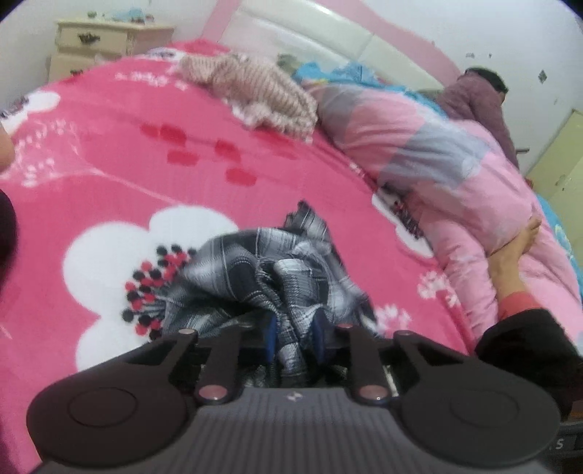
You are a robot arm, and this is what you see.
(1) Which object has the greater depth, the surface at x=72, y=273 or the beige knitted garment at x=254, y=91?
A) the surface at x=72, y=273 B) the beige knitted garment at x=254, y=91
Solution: B
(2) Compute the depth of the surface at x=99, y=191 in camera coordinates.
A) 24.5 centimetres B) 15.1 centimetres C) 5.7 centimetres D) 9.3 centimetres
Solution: A
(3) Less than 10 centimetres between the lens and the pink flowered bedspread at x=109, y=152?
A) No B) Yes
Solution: A
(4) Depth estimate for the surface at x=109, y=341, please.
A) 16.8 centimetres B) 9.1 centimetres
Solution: A
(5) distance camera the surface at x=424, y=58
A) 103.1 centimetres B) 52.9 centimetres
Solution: A
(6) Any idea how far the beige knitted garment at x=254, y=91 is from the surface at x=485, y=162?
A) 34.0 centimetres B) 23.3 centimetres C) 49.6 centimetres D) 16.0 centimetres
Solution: C
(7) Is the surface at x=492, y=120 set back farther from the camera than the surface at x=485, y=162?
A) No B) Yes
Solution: B
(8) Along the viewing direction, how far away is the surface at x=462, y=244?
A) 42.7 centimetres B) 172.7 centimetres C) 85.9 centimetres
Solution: A
